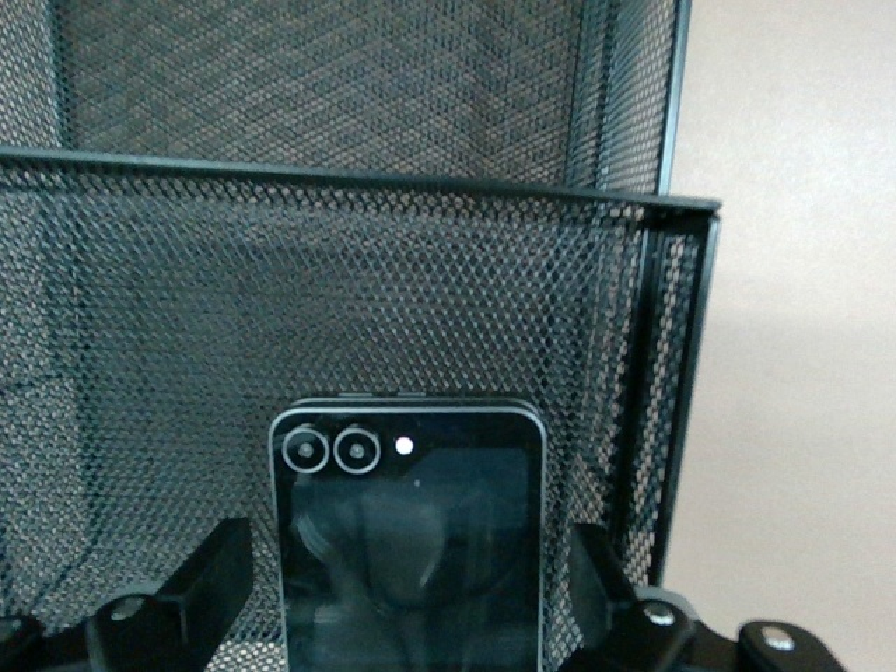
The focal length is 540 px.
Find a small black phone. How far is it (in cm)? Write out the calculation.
Location: (406, 539)
Edges: (279, 536), (539, 536)
Size in pixels = 539 - 279 = 260 px
Real size ≈ 6.9 cm
Distance from the camera = focal length · real size / size in pixels = 540 · 6.9 / 260 = 14.3 cm
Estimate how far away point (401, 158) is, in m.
0.260
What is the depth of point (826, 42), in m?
0.256
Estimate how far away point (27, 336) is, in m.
0.242
